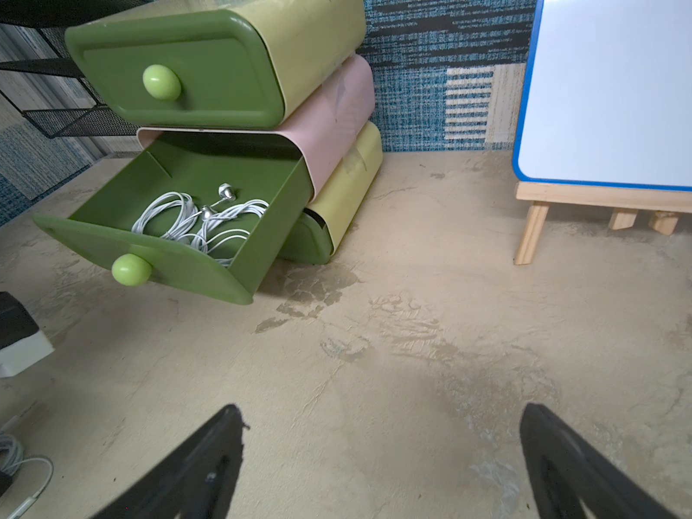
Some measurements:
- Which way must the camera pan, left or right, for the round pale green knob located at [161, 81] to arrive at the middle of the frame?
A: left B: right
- A: left
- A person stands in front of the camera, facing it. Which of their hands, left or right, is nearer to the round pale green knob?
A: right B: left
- A: right
